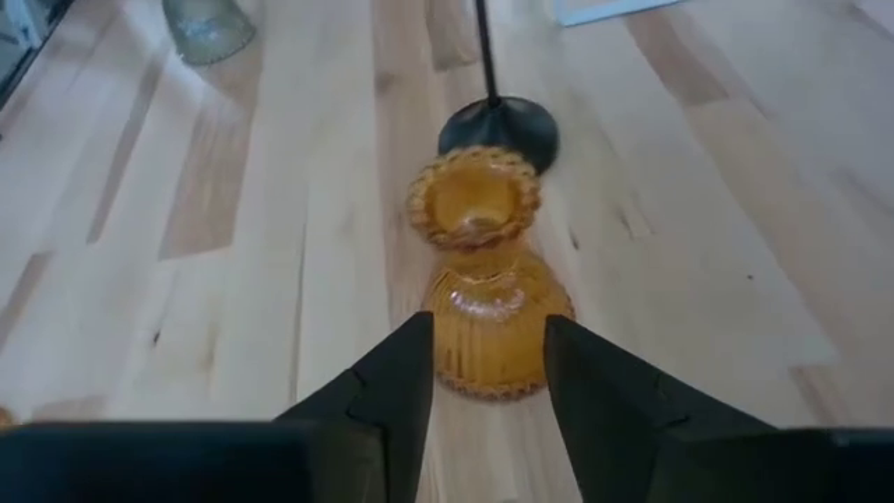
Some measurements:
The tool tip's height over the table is 0.084 metres.
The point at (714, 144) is 0.000 metres above the table.
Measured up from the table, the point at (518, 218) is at 0.084 metres.
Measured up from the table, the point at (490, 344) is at 0.030 metres.
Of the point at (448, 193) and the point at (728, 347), the point at (448, 193) is higher.
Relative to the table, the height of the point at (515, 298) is 0.041 metres.
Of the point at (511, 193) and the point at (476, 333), the point at (476, 333) is lower.
